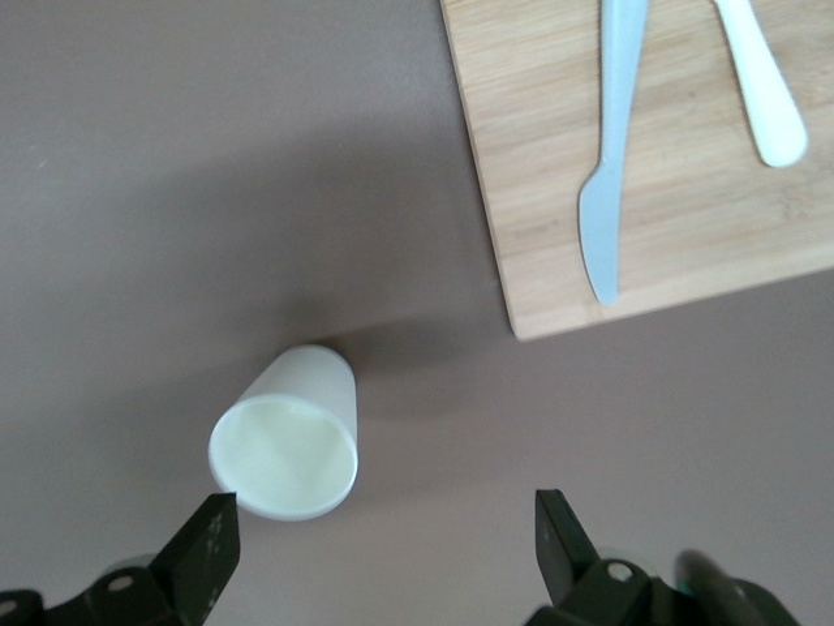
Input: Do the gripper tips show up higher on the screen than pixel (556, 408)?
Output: no
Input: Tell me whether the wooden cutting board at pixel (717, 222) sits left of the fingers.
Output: no
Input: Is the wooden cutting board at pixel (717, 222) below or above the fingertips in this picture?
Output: above
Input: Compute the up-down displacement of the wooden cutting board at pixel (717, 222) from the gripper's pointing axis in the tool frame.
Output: 9.8 centimeters up
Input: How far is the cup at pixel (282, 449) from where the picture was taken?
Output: 30.8 centimeters
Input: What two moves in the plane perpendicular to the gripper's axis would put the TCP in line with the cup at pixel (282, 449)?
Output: 7.2 centimeters left / 3.9 centimeters down
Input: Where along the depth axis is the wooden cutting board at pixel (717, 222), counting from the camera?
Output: 28.5 centimeters
